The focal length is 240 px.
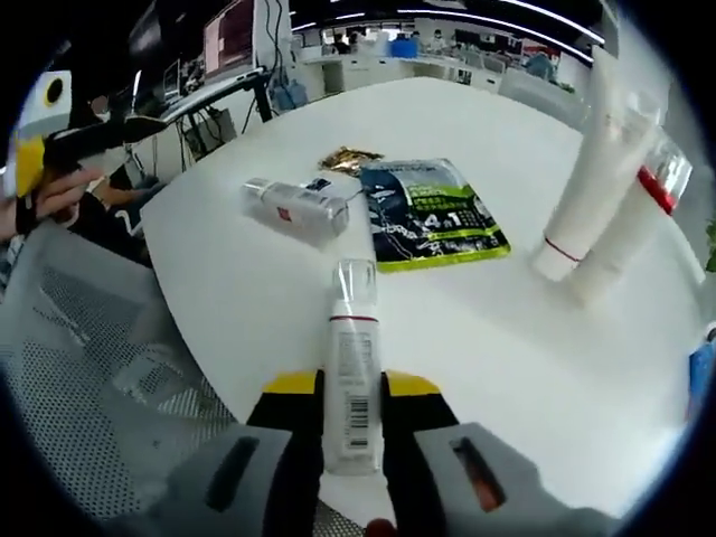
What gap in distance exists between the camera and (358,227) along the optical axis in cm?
20.5

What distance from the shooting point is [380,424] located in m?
0.091

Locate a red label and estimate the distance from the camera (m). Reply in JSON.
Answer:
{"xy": [284, 213], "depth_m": 0.202}

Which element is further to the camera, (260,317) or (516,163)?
(516,163)

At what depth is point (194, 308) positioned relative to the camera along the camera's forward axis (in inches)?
6.64

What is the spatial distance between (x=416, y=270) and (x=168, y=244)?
28.7 cm

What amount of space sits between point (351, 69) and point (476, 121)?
8.690 ft

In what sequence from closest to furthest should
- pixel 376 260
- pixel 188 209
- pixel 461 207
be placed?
pixel 376 260 < pixel 461 207 < pixel 188 209

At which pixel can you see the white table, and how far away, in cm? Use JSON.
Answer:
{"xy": [481, 336], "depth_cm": 13.7}

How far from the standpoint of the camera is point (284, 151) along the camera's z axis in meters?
0.321

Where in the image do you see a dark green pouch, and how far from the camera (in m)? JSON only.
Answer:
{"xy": [434, 213], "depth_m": 0.204}

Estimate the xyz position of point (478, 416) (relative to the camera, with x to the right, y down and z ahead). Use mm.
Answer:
(74, 90, 107)

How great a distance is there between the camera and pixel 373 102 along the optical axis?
459 millimetres

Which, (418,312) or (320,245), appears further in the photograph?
(320,245)

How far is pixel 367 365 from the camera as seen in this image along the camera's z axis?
4.22 inches

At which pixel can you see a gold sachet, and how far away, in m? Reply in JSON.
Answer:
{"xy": [349, 160], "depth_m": 0.276}

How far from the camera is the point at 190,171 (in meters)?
0.349

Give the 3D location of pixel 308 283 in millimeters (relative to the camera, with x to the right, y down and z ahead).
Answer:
(-36, 12, 175)

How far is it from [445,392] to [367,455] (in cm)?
6.2

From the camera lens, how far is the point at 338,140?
0.325 meters

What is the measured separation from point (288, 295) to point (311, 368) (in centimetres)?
5.8

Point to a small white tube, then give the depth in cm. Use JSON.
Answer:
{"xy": [351, 356], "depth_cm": 10.9}

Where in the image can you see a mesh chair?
(101,358)
